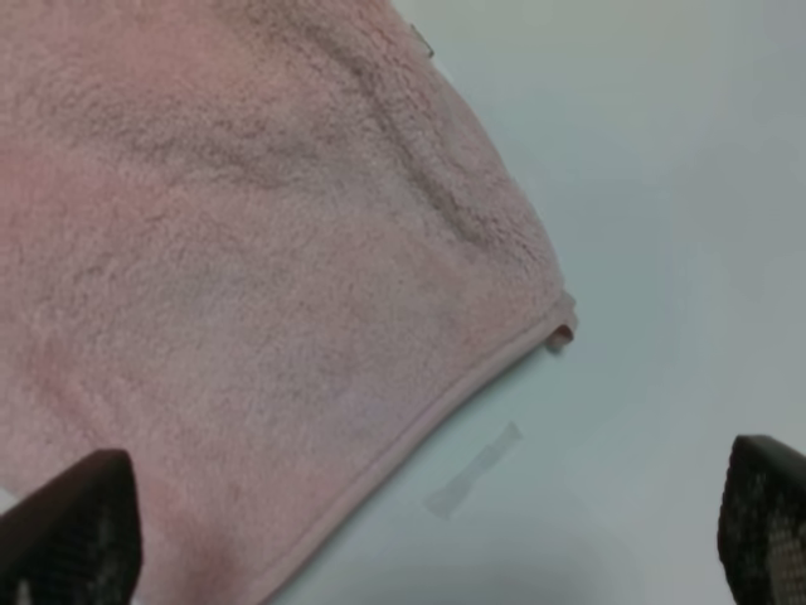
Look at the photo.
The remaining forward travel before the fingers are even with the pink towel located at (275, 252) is 10.0 centimetres.
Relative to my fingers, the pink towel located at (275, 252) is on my left.
